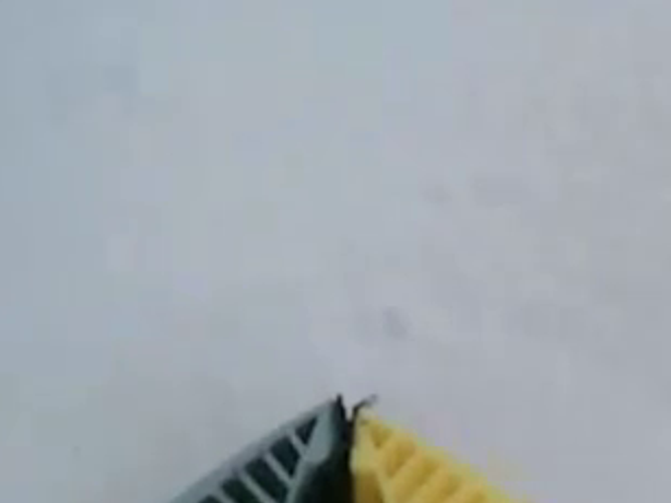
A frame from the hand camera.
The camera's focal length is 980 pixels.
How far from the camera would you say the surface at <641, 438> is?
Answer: 19.5 cm.
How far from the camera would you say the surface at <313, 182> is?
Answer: 26.9 cm.
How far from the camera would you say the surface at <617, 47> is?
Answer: 23.5 cm.
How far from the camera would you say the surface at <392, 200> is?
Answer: 25.1 cm.
